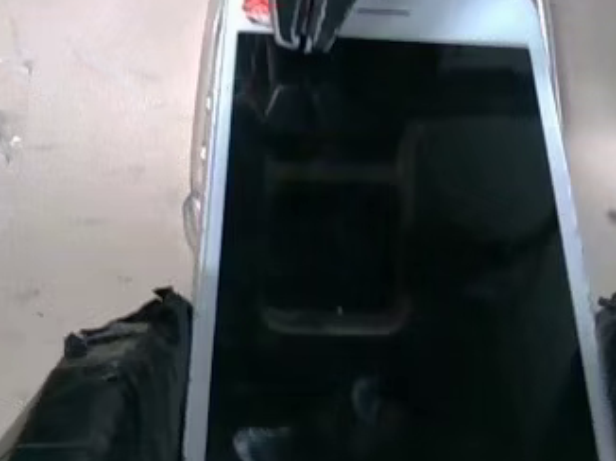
the spot at <320, 212> compared to the spot at <588, 31>, nearer: the spot at <320, 212>
range to the white smartphone located at <405, 331>: 0.096m
the spot at <382, 367> depth (from camera): 0.094m
camera distance difference the spot at <395, 225> vs the spot at <46, 426>: 0.039m
depth reading for the spot at <407, 178>: 0.108m
